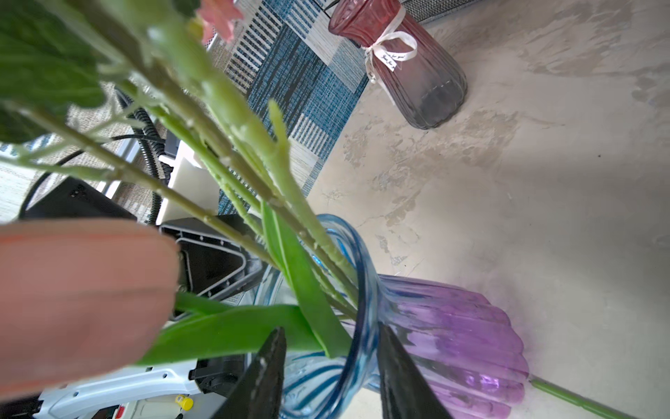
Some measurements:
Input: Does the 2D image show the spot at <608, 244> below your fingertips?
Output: no
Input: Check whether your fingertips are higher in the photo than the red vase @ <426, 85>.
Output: no
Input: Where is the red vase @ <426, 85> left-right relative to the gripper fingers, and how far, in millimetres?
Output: right by 142 millimetres
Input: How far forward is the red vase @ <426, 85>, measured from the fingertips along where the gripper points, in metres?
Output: 0.314 metres
